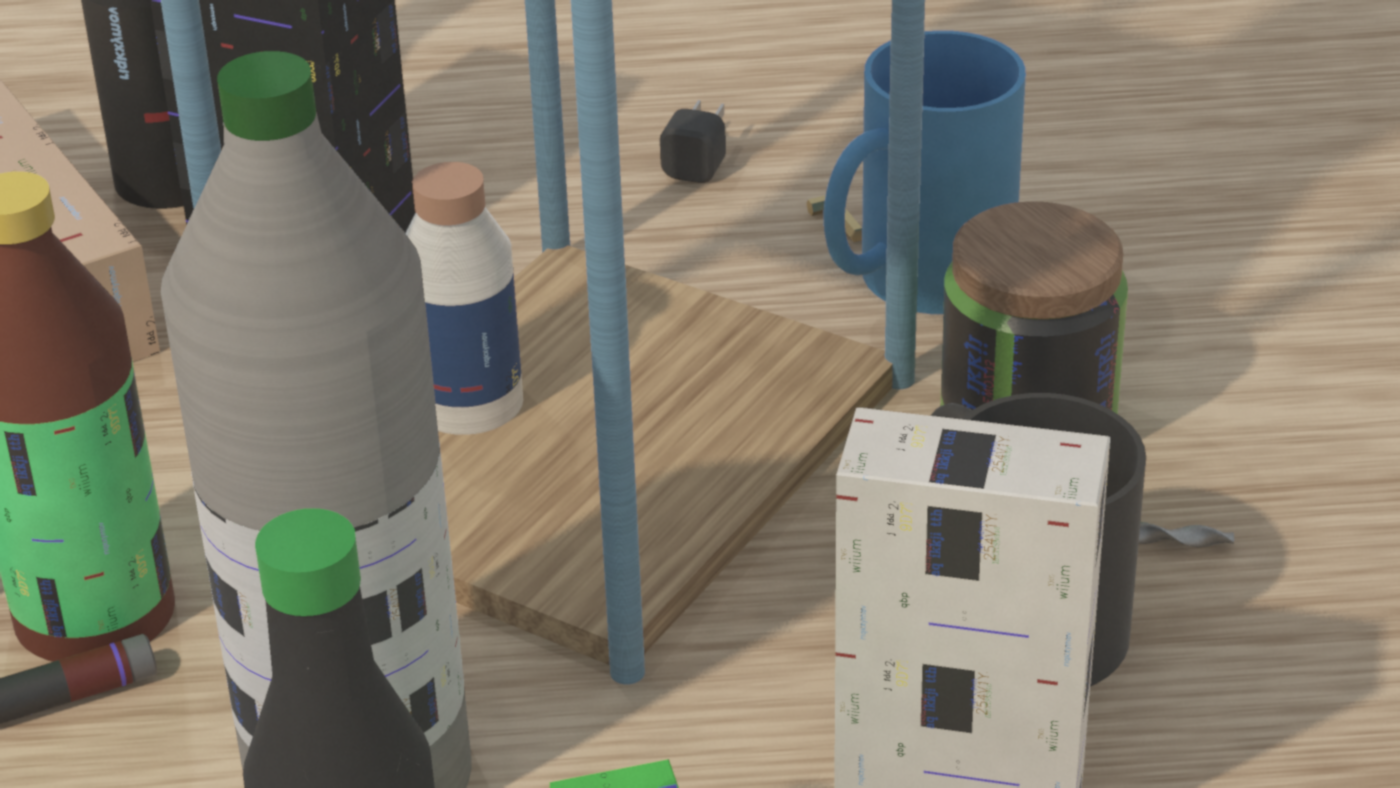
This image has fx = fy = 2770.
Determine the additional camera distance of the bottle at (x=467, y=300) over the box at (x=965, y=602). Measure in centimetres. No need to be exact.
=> 21
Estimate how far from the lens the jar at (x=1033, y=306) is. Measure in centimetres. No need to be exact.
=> 116
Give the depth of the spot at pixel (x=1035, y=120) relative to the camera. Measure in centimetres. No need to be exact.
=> 146
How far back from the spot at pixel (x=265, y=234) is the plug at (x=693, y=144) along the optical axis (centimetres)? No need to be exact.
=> 50
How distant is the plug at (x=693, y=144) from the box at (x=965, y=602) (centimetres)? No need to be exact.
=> 48
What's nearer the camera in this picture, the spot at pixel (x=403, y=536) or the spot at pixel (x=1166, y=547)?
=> spot at pixel (x=403, y=536)
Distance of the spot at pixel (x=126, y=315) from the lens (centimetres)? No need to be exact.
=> 128
